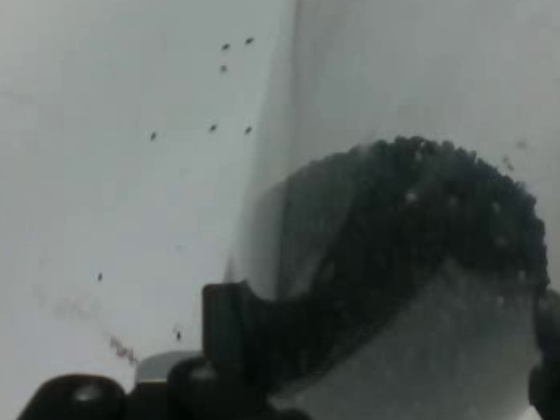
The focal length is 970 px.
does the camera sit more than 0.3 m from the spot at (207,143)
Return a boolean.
true
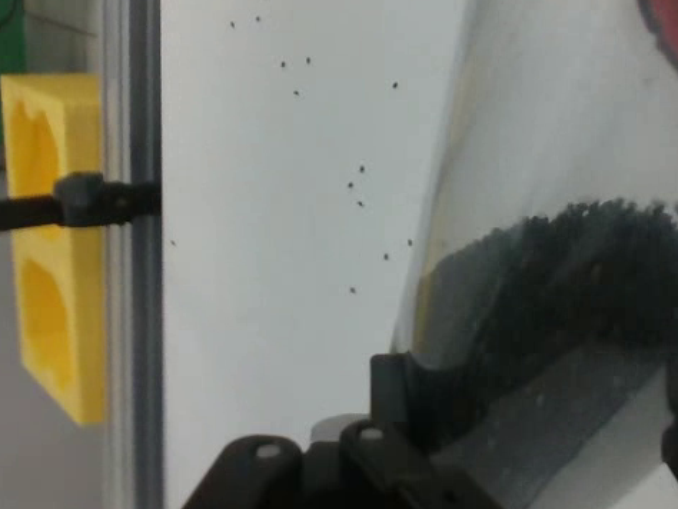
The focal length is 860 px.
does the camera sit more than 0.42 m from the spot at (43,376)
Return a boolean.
true
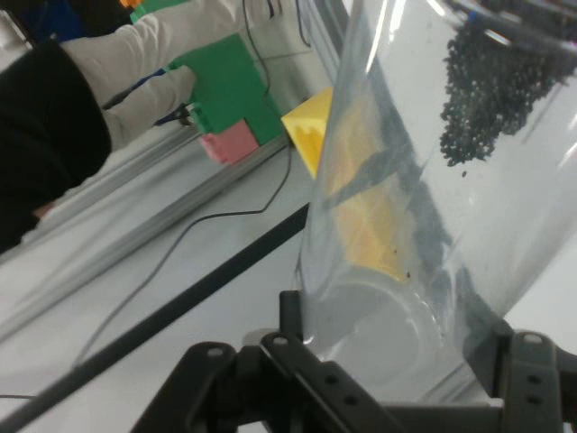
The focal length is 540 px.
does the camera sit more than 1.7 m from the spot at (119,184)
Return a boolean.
true
